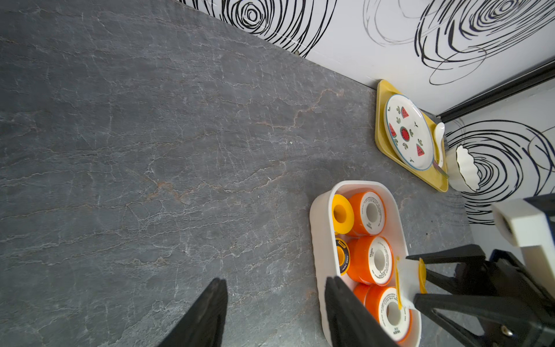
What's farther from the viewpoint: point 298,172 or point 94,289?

point 298,172

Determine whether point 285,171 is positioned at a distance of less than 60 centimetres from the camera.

yes

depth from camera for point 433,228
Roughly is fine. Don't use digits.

fifty centimetres

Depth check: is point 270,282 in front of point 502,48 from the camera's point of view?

yes

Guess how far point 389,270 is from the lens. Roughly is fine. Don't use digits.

thirty-two centimetres

